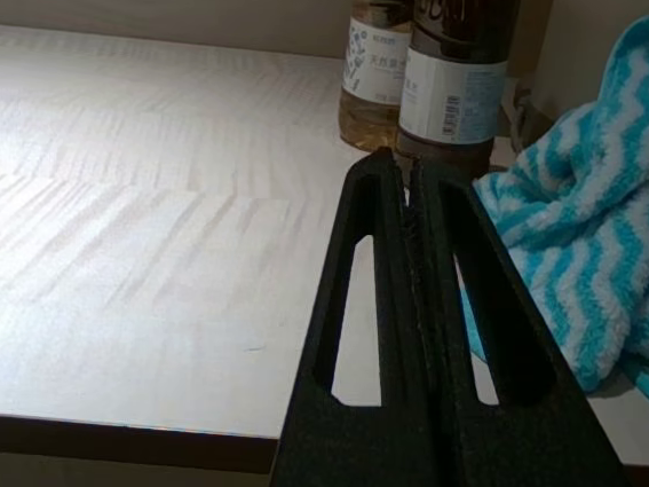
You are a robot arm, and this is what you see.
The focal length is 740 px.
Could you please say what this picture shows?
It shows a black gripper over a pale tabletop, with two labelled bottles and a blue and white cloth near the right side.

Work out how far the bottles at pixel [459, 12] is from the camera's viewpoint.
43.0 centimetres

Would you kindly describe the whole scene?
A black gripper with two slotted fingers reaches in from the bottom of the view over a pale, wood-grained surface. Two bottles with light labels stand towards the back, and a crumpled blue and white zigzag-patterned cloth lies on the right. Most of the left side of the surface is empty and brightly lit.

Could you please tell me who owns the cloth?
Sorry, the photo can't tell me that.

